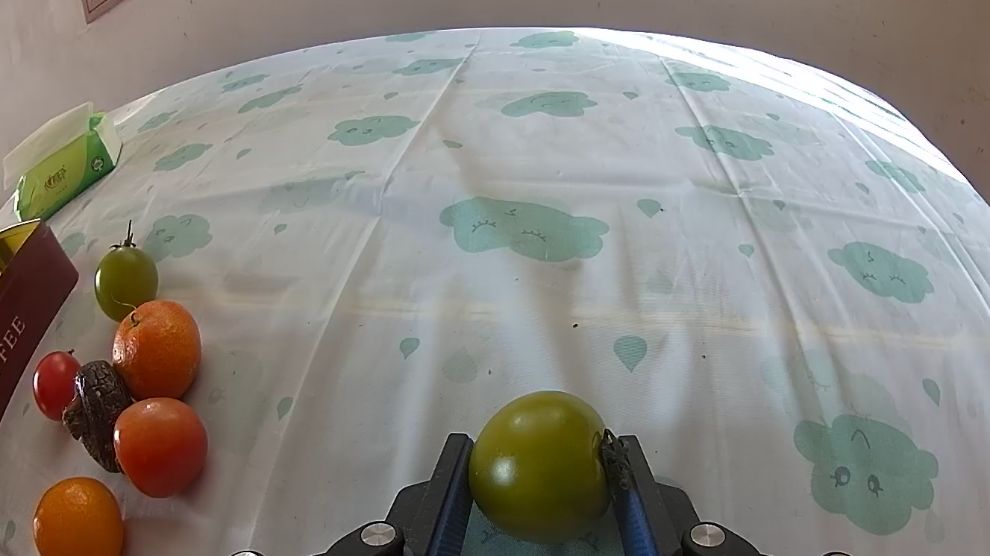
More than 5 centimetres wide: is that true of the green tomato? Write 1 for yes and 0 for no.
0
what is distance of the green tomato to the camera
9.6 centimetres
